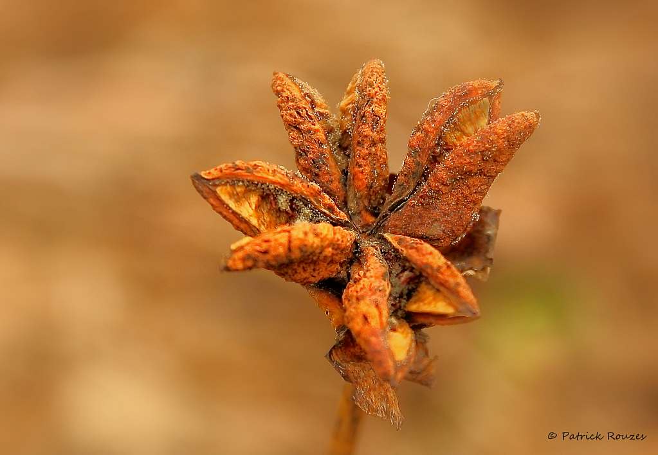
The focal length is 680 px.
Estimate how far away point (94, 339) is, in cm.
6.4
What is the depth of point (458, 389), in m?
0.06
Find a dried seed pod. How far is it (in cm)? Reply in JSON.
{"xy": [376, 220], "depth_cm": 4.5}
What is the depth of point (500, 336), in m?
0.06
